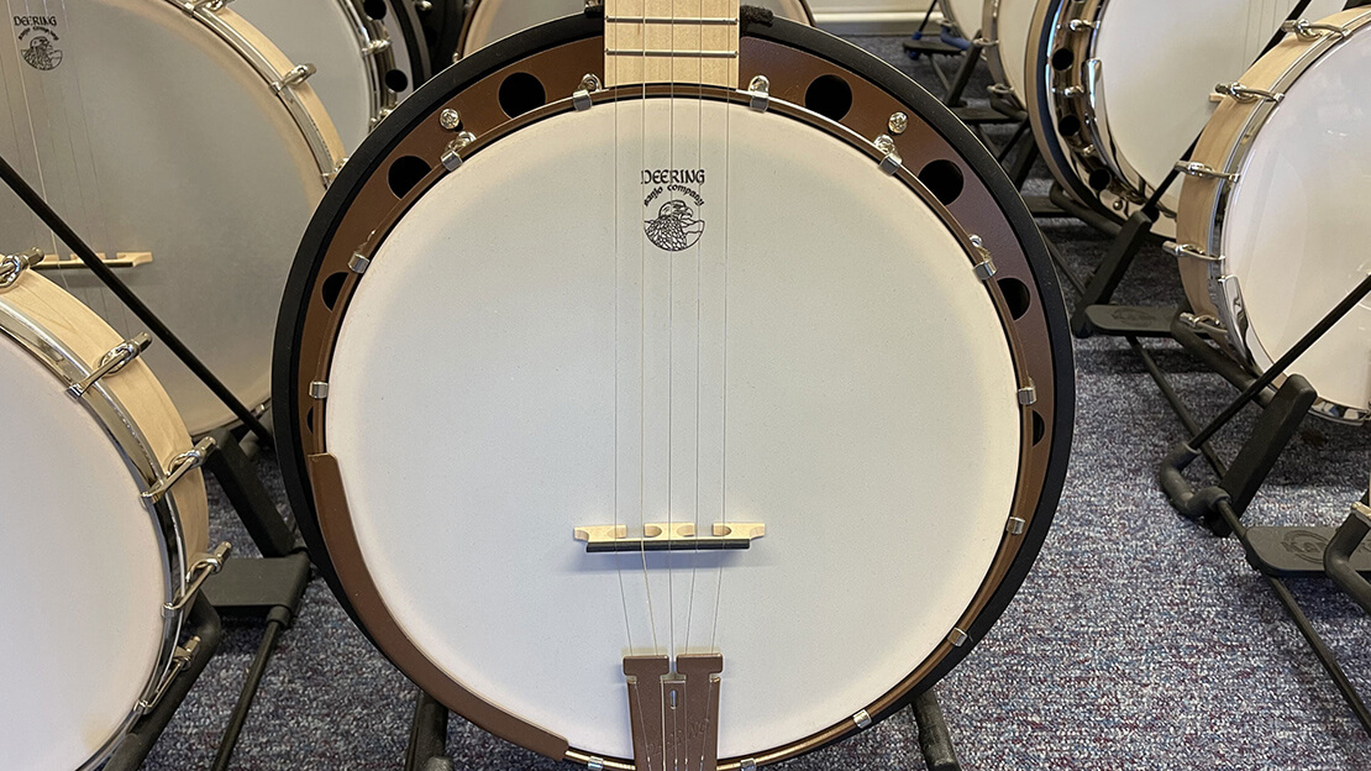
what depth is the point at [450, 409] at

Its depth is about 60.8 cm.

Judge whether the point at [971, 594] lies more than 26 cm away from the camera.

yes

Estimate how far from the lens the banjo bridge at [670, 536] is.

Around 62.6 cm.

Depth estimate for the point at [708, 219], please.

Its depth is about 59.1 cm.

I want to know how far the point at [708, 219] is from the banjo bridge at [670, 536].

My estimate is 13.8 cm.

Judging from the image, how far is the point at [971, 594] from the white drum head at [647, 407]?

Somewhere around 16.5 cm.

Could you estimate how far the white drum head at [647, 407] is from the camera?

I'd estimate 61.5 cm.

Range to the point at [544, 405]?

Approximately 61.1 cm.

